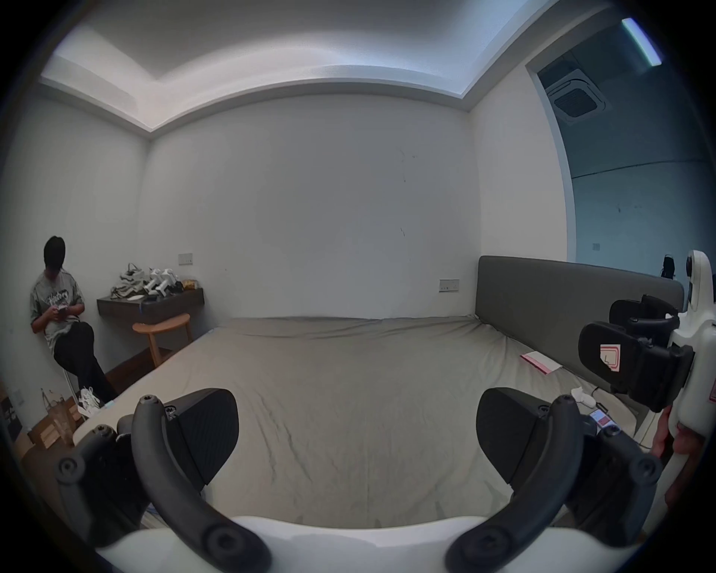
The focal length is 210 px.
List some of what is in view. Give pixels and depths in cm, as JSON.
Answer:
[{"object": "bed", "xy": [349, 388], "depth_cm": 74.7}]

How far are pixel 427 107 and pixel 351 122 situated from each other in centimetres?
69.9

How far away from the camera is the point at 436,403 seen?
0.631 meters

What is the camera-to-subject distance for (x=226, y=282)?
1462 mm

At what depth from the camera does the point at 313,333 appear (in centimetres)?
127.1

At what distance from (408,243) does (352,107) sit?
3.973 ft

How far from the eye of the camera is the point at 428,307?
158.3cm

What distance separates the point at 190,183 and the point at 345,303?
1.706 meters

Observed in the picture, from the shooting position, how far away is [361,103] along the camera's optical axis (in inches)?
50.93

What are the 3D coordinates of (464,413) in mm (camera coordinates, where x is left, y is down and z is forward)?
(-351, 416, 564)

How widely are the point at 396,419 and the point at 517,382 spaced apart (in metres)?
0.554

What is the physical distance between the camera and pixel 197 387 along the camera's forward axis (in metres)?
0.619

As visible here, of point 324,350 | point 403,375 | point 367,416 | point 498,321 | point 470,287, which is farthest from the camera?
point 470,287

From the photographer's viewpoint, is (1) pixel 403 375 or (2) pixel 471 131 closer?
(1) pixel 403 375

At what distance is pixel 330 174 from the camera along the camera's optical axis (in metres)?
1.386

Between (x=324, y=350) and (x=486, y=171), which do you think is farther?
(x=486, y=171)

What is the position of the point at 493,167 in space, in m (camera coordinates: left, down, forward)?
(-1.025, -0.905, 1.220)

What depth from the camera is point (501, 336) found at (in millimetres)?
1148
